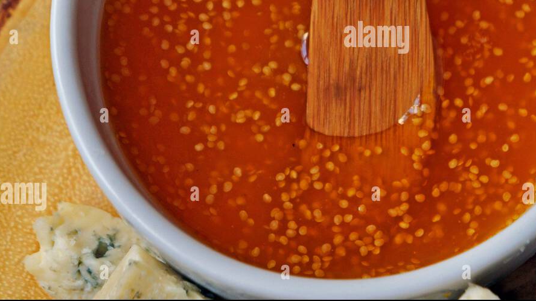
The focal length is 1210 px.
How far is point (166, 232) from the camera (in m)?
0.17
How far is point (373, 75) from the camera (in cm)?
17.8
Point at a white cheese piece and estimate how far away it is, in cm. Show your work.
Location: (78, 251)
Endpoints: (35, 277), (122, 221)
Apparent span = sqrt((122 - 35)**2 + (277 - 221)**2) = 103 px
True span ~ 1.6 cm
Depth = focal length * true span / apparent span = 1210 * 1.6 / 103 = 18.8 cm
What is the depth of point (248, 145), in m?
0.18
